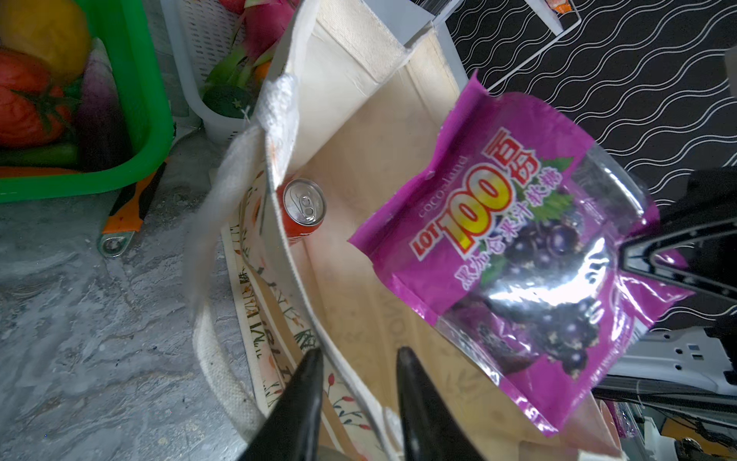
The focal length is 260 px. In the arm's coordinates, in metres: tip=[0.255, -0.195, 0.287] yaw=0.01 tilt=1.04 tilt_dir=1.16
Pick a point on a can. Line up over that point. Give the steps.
Can: at (303, 200)
Where the gripper would land: (359, 364)
Gap right in the image ≈ 0.033 m, ignoring height (the point only appears left of the landing spot because of the viewpoint)
Gap up in the image ≈ 0.145 m
Image right, in the arm's axes = (cos(yaw), sin(yaw)) = (cos(0.01), sin(0.01)) = (1.000, 0.010)
Image up, in the arm's axes = (-sin(yaw), cos(yaw)) = (-0.010, 1.000)
Move = gap right × image right + gap up × image up = 0.033 × (1.000, 0.010) + 0.145 × (-0.010, 1.000) = (0.032, 0.145) m
Target = tip + move = (0.255, -0.195) + (0.032, 0.145) = (0.287, -0.050) m
Distance to move = √(0.032² + 0.145²) = 0.148 m
Lined up to begin with (within 0.02 m)? 0.148 ≥ 0.02, so no
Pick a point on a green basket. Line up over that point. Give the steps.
Green basket: at (116, 18)
Where the gripper would land: (359, 364)
Gap right in the image ≈ -0.181 m
Gap up in the image ≈ 0.305 m
Image right, in the arm's axes = (cos(yaw), sin(yaw)) = (cos(0.01), sin(0.01)) = (1.000, 0.010)
Image up, in the arm's axes = (-sin(yaw), cos(yaw)) = (-0.010, 1.000)
Move = gap right × image right + gap up × image up = -0.181 × (1.000, 0.010) + 0.305 × (-0.010, 1.000) = (-0.184, 0.303) m
Target = tip + move = (0.255, -0.195) + (-0.184, 0.303) = (0.071, 0.108) m
Distance to move = √((-0.184)² + 0.303²) = 0.354 m
Lined up to begin with (within 0.02 m)? 0.354 ≥ 0.02, so no
